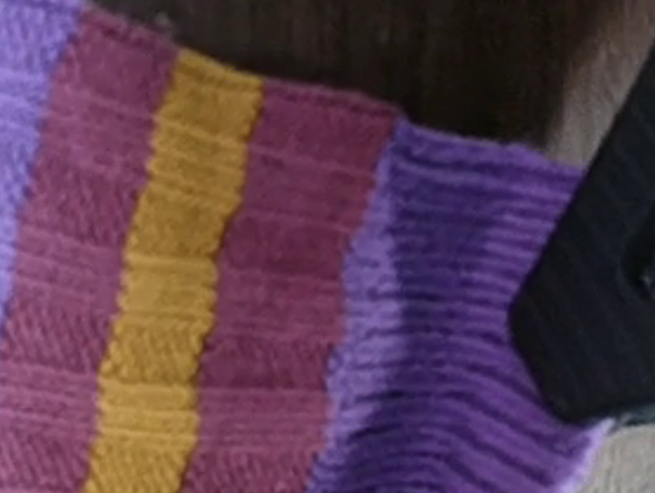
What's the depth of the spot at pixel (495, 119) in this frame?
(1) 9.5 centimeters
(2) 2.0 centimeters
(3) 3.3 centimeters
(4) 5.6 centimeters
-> (1)
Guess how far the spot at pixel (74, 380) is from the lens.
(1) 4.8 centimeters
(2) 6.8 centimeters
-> (2)
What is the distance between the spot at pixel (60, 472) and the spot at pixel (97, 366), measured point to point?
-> 1.1 centimeters
